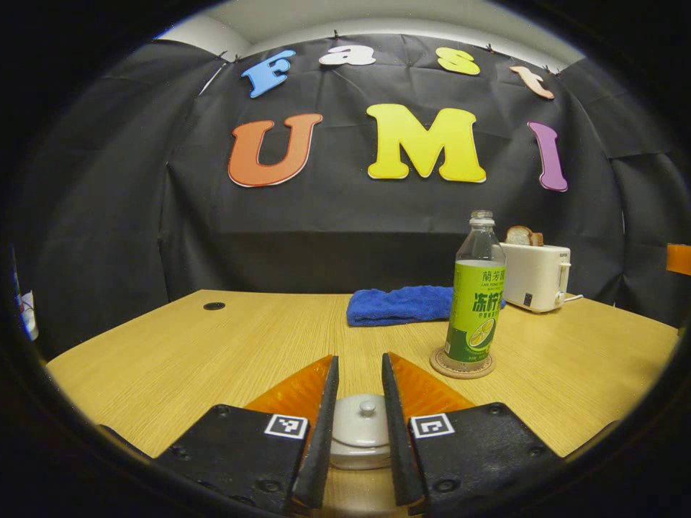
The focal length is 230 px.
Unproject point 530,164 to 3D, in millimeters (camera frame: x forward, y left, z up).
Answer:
(490, -579, 351)

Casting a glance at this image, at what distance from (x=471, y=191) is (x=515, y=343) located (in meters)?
0.466

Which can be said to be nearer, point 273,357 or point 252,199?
point 273,357

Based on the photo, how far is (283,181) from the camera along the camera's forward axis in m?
0.599

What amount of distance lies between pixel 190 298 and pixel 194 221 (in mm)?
287

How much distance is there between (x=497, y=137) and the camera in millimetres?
507

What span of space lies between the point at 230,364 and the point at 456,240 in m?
0.580

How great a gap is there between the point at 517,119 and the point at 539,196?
0.339m

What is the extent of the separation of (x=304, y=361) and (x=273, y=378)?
0.175 ft

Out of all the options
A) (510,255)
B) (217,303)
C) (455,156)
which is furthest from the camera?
(455,156)

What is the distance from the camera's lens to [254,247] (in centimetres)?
60.7

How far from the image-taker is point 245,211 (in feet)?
1.989

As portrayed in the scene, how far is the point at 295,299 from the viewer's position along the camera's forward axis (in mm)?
546

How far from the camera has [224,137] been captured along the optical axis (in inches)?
24.15

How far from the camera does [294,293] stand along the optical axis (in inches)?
24.08

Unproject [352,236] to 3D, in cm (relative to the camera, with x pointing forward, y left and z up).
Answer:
(57.9, -1.7, 6.5)

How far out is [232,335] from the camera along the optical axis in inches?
12.74

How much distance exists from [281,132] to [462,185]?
58.0 centimetres

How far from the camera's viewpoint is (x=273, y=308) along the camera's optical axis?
18.71 inches

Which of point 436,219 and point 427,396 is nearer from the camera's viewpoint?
point 427,396

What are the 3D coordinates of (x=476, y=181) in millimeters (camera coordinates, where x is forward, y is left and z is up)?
(536, -362, 250)

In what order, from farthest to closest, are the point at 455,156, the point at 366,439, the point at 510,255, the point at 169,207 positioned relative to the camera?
the point at 169,207 → the point at 455,156 → the point at 510,255 → the point at 366,439

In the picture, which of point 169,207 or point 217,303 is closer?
point 217,303
